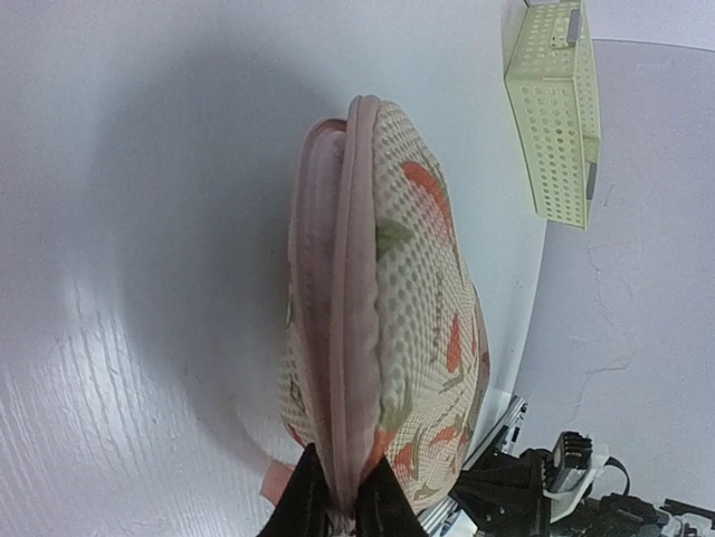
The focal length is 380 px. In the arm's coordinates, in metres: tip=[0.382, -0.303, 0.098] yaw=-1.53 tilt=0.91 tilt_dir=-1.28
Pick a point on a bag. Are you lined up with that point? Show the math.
Bag: pixel (385, 360)
Going straight down, the gripper lands at: (181, 356)
Error right in the picture ≈ -0.001 m
Error up in the picture ≈ 0.035 m
Picture right, in the arm's axes = (cos(yaw), sin(yaw)) = (cos(-1.53), sin(-1.53)) = (0.041, -0.999)
Picture up, in the arm's axes = (-sin(yaw), cos(yaw)) = (0.999, 0.041)
Move = error right × picture right + error up × picture up = -0.001 × (0.041, -0.999) + 0.035 × (0.999, 0.041) = (0.035, 0.002) m
Goal = tip + move = (0.382, -0.303) + (0.035, 0.002) = (0.417, -0.301) m
Length of the move = √(0.035² + 0.002²) = 0.035 m
Lined up (within 0.02 m)? 0.035 ≥ 0.02, so no
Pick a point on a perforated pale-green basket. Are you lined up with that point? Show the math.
Perforated pale-green basket: pixel (552, 88)
Going straight down, the gripper lands at: (181, 356)
Error right in the picture ≈ 0.359 m
Error up in the picture ≈ 0.166 m
Picture right, in the arm's axes = (cos(yaw), sin(yaw)) = (cos(-1.53), sin(-1.53)) = (0.041, -0.999)
Picture up, in the arm's axes = (-sin(yaw), cos(yaw)) = (0.999, 0.041)
Move = error right × picture right + error up × picture up = 0.359 × (0.041, -0.999) + 0.166 × (0.999, 0.041) = (0.181, -0.352) m
Goal = tip + move = (0.382, -0.303) + (0.181, -0.352) = (0.563, -0.655) m
Length of the move = √(0.181² + (-0.352)²) = 0.396 m
Lined up (within 0.02 m)? 0.396 ≥ 0.02, so no
